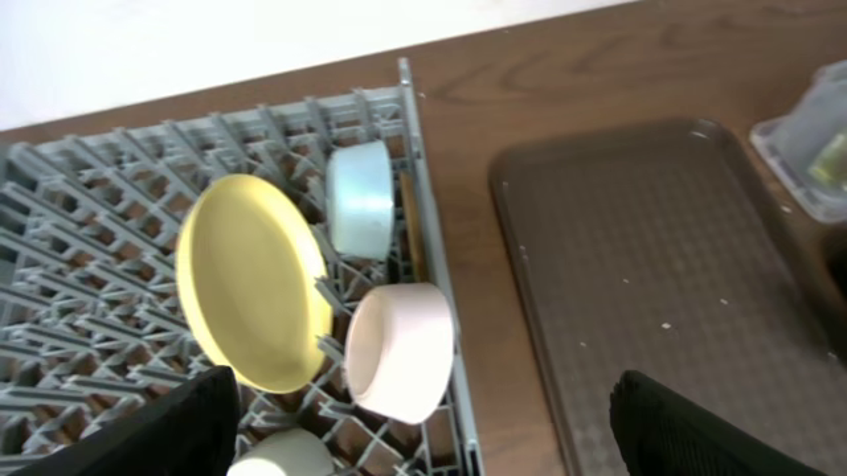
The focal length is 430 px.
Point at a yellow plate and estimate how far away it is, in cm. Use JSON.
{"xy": [257, 311], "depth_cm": 36.7}
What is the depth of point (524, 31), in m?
0.620
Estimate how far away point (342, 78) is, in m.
0.602
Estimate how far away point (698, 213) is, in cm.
48.3
